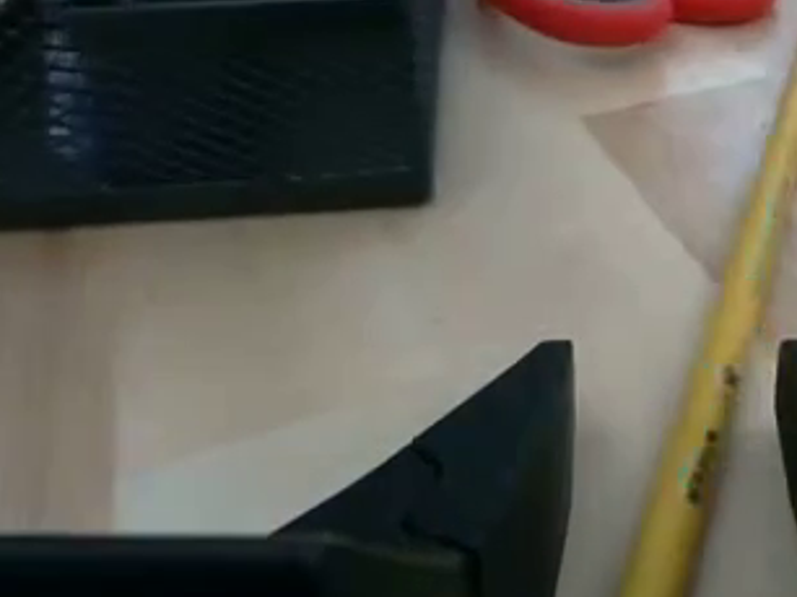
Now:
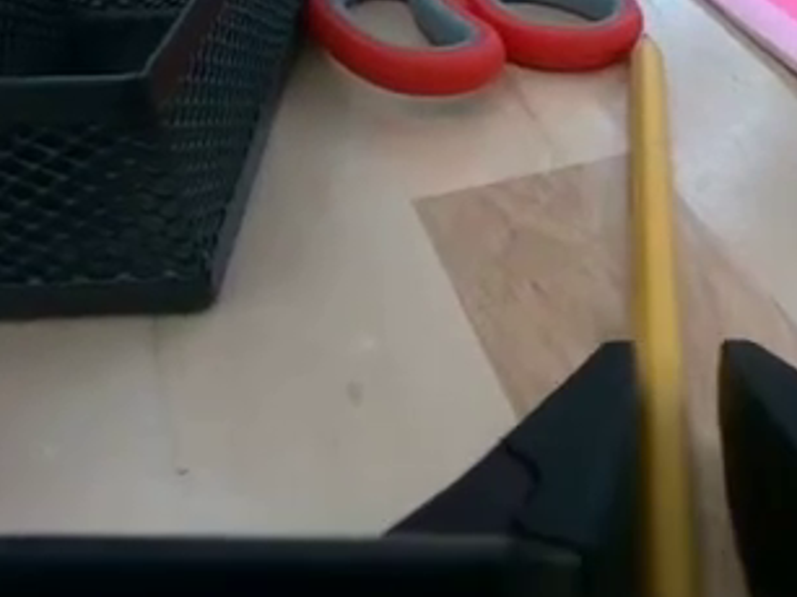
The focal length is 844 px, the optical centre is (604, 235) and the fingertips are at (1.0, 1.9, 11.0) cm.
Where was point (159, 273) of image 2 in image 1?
[395, 168]
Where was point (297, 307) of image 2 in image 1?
[504, 202]
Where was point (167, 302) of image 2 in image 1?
[400, 193]
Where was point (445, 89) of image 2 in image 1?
[614, 37]
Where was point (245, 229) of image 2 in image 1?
[440, 144]
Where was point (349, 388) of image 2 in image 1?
[566, 259]
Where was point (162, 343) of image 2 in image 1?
[396, 231]
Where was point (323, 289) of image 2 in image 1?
[522, 188]
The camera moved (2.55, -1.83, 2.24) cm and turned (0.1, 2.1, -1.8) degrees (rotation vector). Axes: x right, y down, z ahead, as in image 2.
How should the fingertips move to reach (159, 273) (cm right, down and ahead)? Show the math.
In image 1: (395, 168)
Lens distortion: small
Without the rotation = (395, 168) rotated by (-0.1, -2.1, 1.8) degrees = (364, 162)
Disparity in x = 364 - 159 = 205 px
Pixels from centre = 364 - 604 = -240 px
Depth = (focal length × move right - pixels from centre × move ahead) / disparity = (844 × 2.55 - (-240) × 2.24) / 205 = (2152.2 - (-537.6)) / 205 = 2689.8 / 205 = 13.1 cm
Right of the camera = (x - centre x) × depth / focal length = (159 - 604) × 13.1 / 844 = -6.9 cm
Down from the camera = (y - centre y) × depth / focal length = (273 - 235) × 13.1 / 844 = 0.6 cm
From the fingertips = (right, down, depth) - fingertips = (-6.9, 0.6, 13.1) - (1.0, 1.9, 11.0) = (-7.9, -1.3, 2.1) cm
Would closing now pinch that exact spot? no
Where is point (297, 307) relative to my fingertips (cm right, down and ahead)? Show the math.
In image 1: (504, 202)
Lens distortion: small
Without the rotation = (504, 202) rotated by (-0.1, -2.1, 1.8) degrees = (474, 200)
Disparity in x = 474 - 297 = 177 px
Pixels from centre = 474 - 604 = -130 px
Depth = (focal length × move right - pixels from centre × move ahead) / disparity = (844 × 2.55 - (-130) × 2.24) / 177 = (2152.2 - (-291.2)) / 177 = 2443.4 / 177 = 13.8 cm
Right of the camera = (x - centre x) × depth / focal length = (297 - 604) × 13.8 / 844 = -5.0 cm
Down from the camera = (y - centre y) × depth / focal length = (307 - 235) × 13.8 / 844 = 1.2 cm
From the fingertips = (right, down, depth) - fingertips = (-5.0, 1.2, 13.8) - (1.0, 1.9, 11.0) = (-6.0, -0.7, 2.8) cm
Would closing now pinch that exact spot? no
